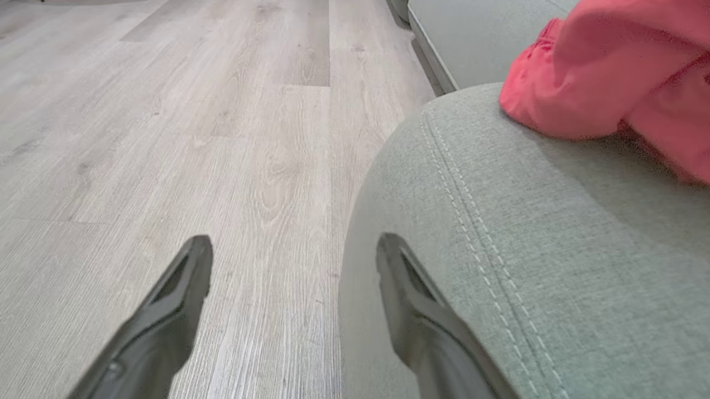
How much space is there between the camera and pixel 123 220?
2.191 ft

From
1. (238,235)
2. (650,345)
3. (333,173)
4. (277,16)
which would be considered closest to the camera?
(650,345)

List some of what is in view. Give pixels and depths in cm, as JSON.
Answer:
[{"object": "seat", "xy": [591, 313], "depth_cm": 17.9}]

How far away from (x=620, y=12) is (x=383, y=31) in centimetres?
152.6

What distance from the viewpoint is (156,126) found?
36.00 inches

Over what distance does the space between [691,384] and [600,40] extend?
0.144 meters

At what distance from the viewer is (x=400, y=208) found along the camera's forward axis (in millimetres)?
297

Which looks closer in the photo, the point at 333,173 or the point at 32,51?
the point at 333,173

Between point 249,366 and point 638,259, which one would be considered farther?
point 249,366

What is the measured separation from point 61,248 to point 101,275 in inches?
3.90

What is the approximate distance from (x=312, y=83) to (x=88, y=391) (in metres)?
1.178

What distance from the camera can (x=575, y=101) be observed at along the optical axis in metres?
0.226

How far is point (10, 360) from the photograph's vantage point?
45.9 centimetres

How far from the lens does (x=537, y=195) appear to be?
23.6 cm

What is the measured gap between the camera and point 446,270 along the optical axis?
225 mm

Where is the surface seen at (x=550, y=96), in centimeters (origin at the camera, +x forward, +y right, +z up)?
(24.1, 10.5, 5.6)

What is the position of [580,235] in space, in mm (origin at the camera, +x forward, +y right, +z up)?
(209, 103, -16)

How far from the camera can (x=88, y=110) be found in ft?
3.083
